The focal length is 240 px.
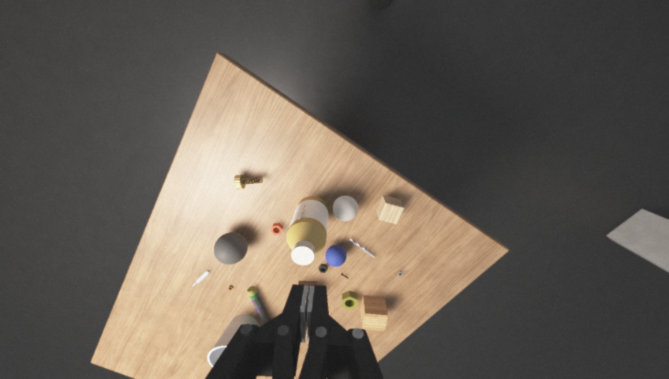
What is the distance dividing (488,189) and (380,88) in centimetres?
67.0

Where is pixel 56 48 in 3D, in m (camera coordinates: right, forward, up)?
(-1.051, 0.915, 0.532)

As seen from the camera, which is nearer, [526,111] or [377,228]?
[377,228]

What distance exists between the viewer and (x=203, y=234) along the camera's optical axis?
0.46 metres

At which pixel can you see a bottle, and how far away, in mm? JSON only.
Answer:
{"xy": [308, 229], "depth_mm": 336}

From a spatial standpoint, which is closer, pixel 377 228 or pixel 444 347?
pixel 377 228

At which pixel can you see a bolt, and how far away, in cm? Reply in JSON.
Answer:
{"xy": [243, 181], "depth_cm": 39.7}

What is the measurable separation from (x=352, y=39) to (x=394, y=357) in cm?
181.0

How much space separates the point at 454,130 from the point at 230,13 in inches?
37.72

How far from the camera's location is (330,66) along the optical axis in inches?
36.18

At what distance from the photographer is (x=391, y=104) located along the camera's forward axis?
967 mm

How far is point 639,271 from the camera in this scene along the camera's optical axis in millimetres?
1263

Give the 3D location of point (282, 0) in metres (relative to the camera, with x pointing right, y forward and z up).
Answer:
(-0.182, 0.841, 0.657)

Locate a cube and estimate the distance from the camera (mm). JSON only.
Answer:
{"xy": [390, 209], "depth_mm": 393}

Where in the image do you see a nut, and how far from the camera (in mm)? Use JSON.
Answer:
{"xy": [274, 230], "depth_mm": 447}

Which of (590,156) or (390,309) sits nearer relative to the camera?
(390,309)

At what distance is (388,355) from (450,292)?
1.38 m

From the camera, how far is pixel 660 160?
1.03 metres

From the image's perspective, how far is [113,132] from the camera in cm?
103.5

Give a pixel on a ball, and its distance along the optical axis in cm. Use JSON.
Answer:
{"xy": [345, 208], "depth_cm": 38.5}

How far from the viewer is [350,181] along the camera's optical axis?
1.345 ft

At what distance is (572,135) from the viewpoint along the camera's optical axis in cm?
99.9
